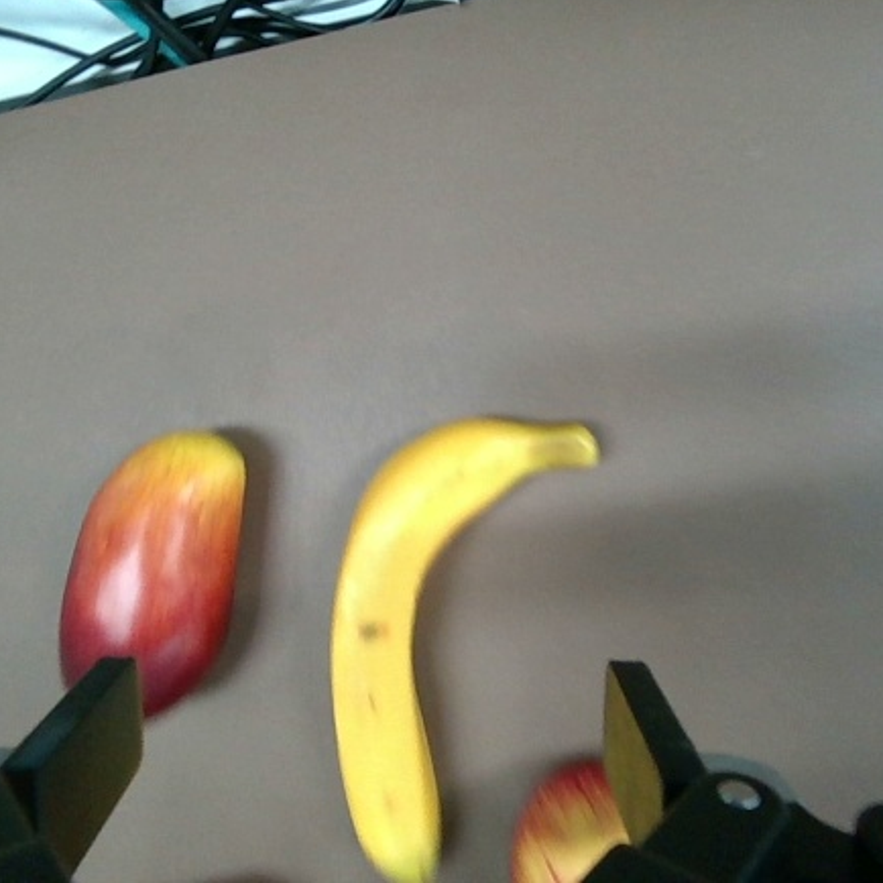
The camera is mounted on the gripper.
the apple at [562, 825] left-right offset relative to the gripper = 5.9 centimeters right.
the banana at [385, 639] forward offset from the jaw tips along the gripper's axis = 12.6 centimeters.
tool-frame up/down offset to the apple at [562, 825] = 9.4 centimeters down.
forward reach from the fingertips to the apple at [562, 825] = 10.2 centimeters.
